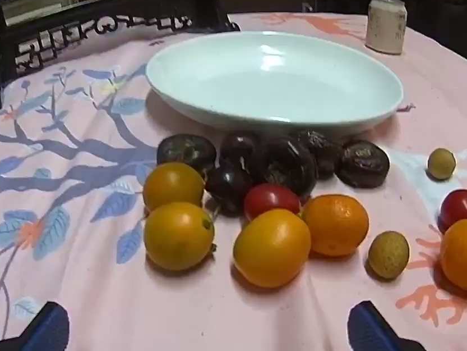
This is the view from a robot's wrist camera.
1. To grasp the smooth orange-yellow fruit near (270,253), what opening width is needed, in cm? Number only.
4
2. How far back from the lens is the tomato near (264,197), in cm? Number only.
19
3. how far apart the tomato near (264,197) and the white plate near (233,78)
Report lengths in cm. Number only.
22
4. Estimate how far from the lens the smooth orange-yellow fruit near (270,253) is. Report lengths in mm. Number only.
158
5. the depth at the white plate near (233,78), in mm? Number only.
363
